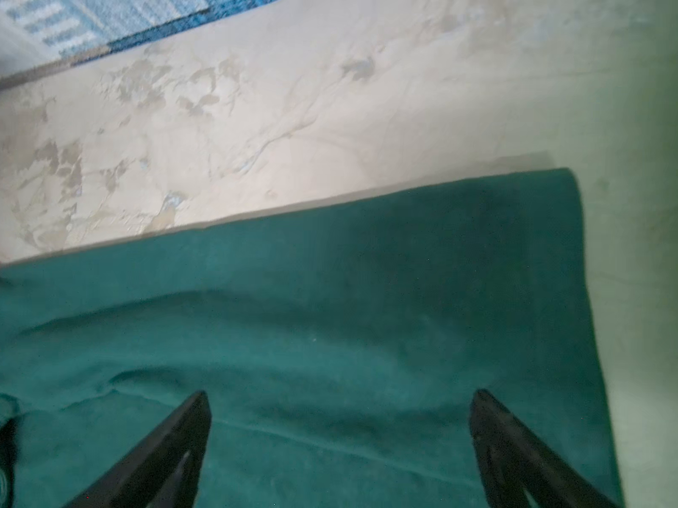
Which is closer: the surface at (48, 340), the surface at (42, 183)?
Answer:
the surface at (48, 340)
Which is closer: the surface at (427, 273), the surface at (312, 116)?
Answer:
the surface at (427, 273)
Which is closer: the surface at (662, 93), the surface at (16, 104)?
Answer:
the surface at (662, 93)
